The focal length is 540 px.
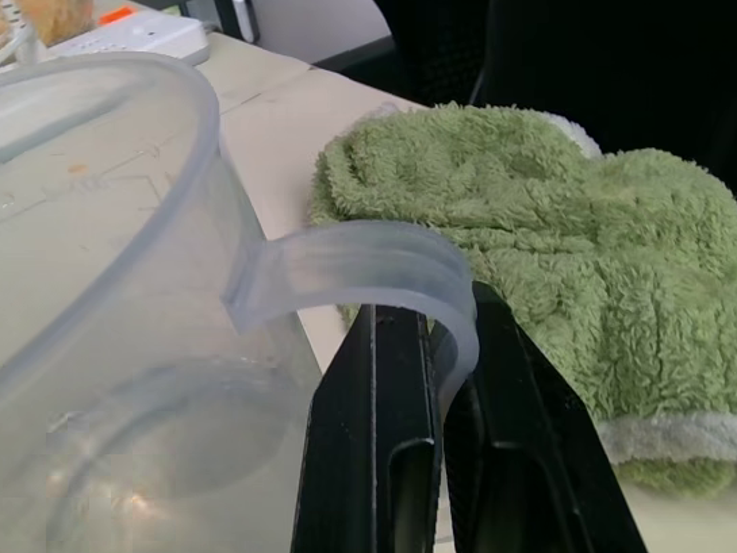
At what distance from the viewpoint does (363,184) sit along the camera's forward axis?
0.21 meters

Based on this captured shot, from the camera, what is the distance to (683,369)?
0.13 m

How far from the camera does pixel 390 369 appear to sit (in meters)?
0.07

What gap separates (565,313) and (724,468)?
1.96 inches

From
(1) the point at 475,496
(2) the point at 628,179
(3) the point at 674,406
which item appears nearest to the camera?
(1) the point at 475,496

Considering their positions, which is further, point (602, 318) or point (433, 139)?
point (433, 139)

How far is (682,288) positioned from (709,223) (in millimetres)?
32

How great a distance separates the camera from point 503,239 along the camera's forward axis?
168 millimetres

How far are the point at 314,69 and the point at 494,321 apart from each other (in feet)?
1.17

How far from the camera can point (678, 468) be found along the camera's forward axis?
0.14 metres

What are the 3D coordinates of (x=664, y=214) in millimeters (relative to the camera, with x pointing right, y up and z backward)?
(91, 19, -167)

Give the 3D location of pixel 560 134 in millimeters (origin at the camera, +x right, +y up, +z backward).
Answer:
(71, 52, -198)

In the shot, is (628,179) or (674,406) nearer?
(674,406)

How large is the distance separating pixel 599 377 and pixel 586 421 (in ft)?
0.28

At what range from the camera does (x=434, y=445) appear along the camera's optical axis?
0.198 ft

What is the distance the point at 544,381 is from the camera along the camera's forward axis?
6.8 cm

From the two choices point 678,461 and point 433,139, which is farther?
point 433,139

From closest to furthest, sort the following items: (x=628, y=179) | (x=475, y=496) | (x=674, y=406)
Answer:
(x=475, y=496) < (x=674, y=406) < (x=628, y=179)

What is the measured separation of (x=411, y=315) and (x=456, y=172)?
0.14 metres

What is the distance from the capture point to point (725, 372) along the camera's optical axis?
0.428ft

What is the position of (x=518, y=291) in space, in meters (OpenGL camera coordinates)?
(0.042, -0.004, -0.151)

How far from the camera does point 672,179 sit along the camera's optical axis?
6.91 inches

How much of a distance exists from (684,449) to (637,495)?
19mm
